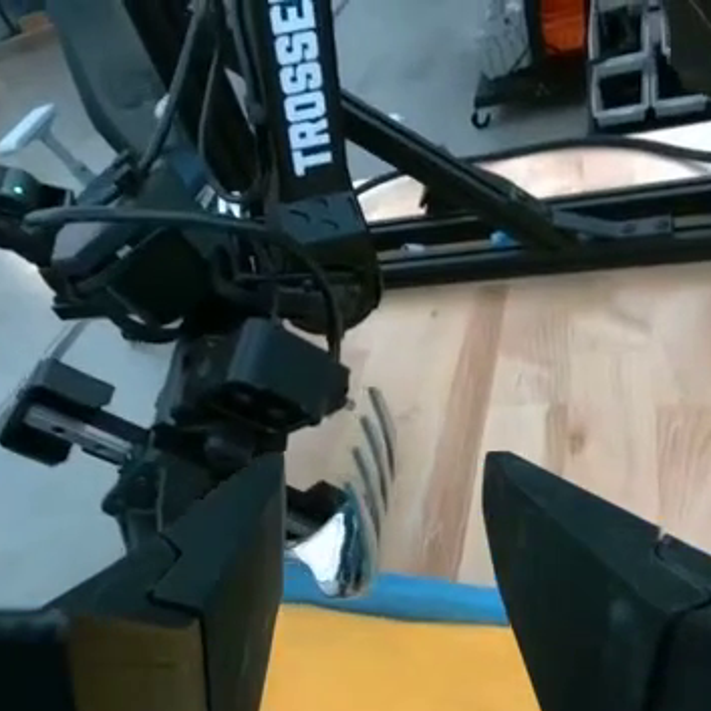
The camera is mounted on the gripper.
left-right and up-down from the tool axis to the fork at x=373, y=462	0.02 m right, then 0.14 m down
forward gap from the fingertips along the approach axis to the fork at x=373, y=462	0.26 m
